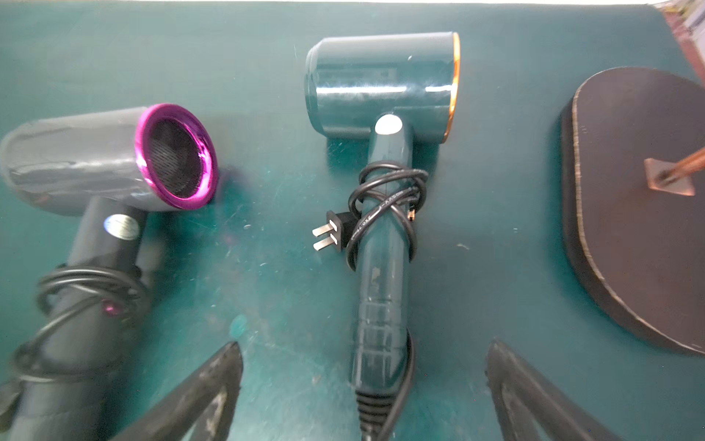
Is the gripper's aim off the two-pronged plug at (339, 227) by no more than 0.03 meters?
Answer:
yes
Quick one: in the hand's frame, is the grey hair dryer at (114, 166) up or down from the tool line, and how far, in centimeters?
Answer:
3.8 centimeters up
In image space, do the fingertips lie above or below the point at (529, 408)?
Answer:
above
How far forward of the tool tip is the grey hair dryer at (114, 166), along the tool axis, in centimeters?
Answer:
about 10.8 centimeters
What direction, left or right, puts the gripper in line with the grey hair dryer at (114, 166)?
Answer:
left
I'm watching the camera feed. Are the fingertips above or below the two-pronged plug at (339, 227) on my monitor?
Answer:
below
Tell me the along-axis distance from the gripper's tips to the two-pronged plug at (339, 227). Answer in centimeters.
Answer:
about 9.5 centimeters
